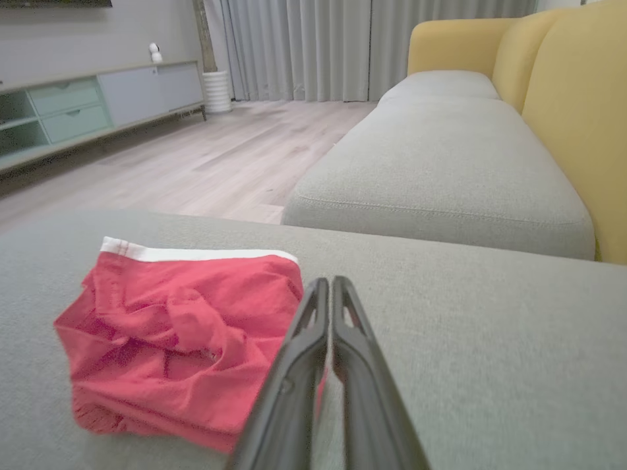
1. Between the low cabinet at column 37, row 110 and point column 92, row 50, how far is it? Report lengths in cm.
Approximately 86.7 cm.
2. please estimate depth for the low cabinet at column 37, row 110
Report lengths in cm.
Approximately 185.2 cm.
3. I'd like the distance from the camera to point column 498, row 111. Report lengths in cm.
Approximately 112.1 cm.
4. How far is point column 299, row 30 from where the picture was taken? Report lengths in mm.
Approximately 3586 mm.
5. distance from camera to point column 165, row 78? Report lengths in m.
Approximately 2.691 m.
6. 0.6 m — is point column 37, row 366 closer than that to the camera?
Yes.
